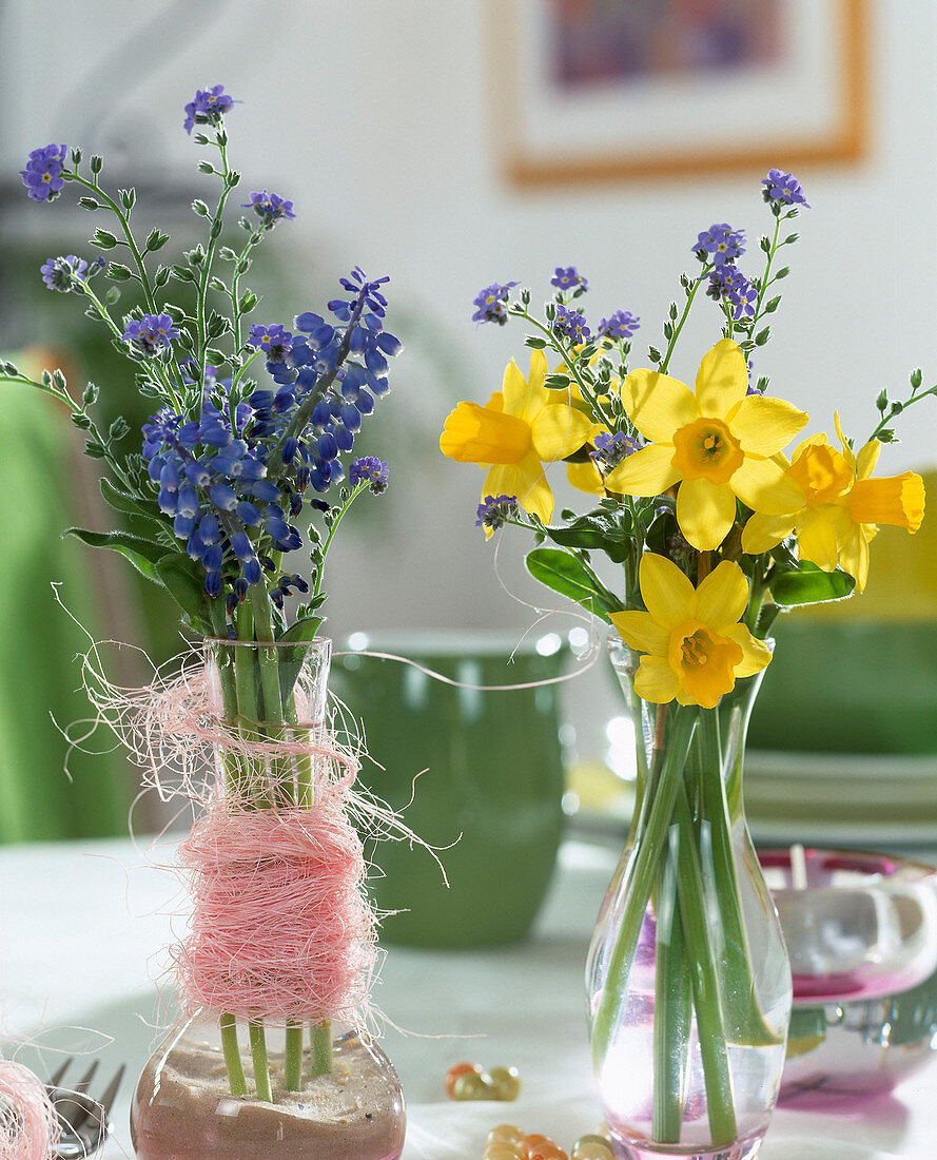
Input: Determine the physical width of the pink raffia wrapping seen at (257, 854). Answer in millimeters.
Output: 57 millimeters
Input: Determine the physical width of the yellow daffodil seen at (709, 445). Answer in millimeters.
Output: 50 millimeters
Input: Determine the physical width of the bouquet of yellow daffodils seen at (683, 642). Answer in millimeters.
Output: 120 millimeters
